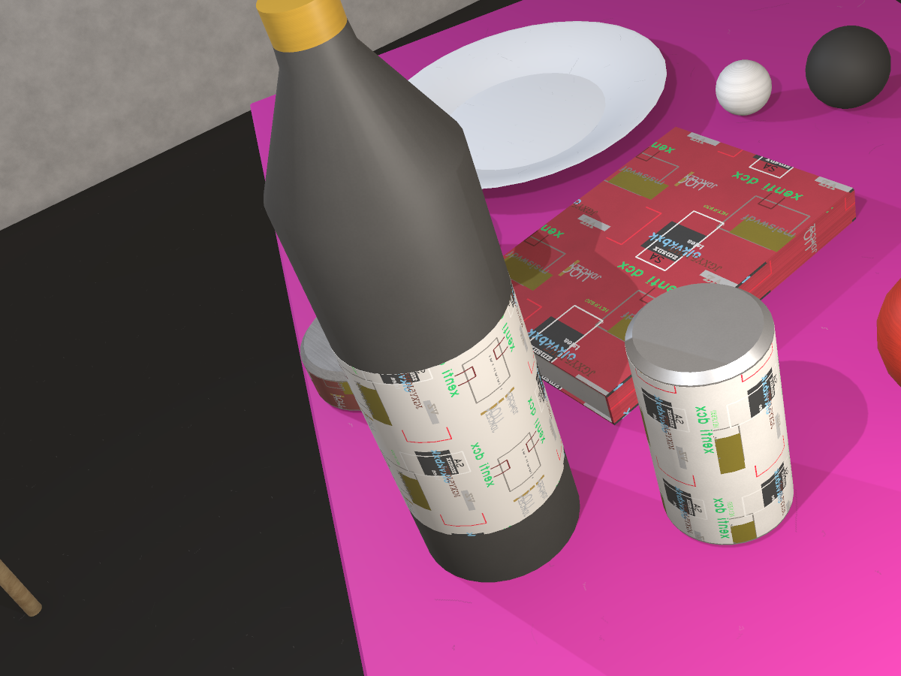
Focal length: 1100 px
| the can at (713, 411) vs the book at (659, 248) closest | the can |
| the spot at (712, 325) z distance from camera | 49.0 cm |
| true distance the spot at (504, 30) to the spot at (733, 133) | 30.3 cm |
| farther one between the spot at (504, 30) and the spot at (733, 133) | the spot at (504, 30) |
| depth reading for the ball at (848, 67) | 74.8 cm |
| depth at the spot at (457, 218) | 44.1 cm |
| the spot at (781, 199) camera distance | 69.6 cm |
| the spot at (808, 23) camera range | 88.6 cm |
